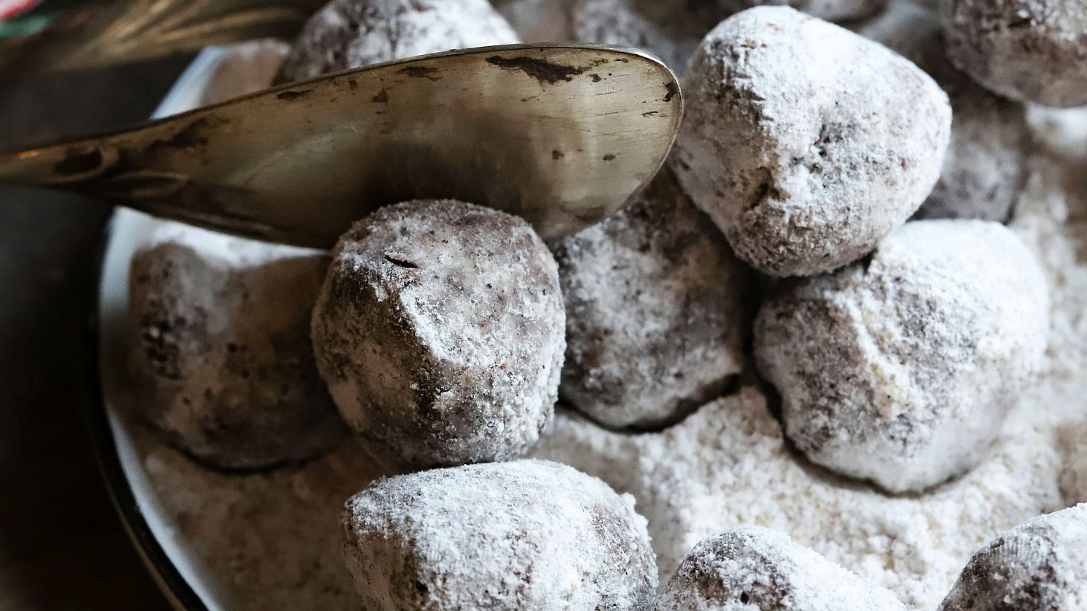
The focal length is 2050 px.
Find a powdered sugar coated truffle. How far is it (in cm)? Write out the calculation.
Location: (907, 353)
Edge pixels: (787, 430), (1039, 267)
Size in the image = √((1039 - 787)² + (430 - 267)²) = 300 px
Actual size ≈ 2.8 cm
Distance from the camera = focal length × actual size / size in the image = 2050 × 2.8 / 300 = 19.1 cm
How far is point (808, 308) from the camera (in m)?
0.193
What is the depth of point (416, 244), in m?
0.185
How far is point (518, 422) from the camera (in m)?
0.183
